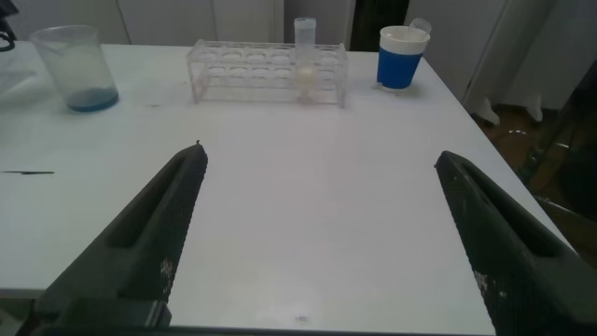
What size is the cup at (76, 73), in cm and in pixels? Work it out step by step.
Physical span ~ 12.0 cm
Endpoints: (61, 27), (88, 111)
Span in the image = sqrt((88 - 61)**2 + (111 - 27)**2) = 88 px
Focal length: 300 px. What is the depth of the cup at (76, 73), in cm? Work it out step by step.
Depth = focal length * physical span / span in the image = 300 * 12.0 / 88 = 40.9 cm
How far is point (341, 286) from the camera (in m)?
0.26
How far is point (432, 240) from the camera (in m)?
0.29
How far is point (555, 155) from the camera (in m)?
1.51
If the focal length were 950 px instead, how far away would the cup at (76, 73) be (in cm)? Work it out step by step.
Depth = focal length * physical span / span in the image = 950 * 12.0 / 88 = 129.5 cm
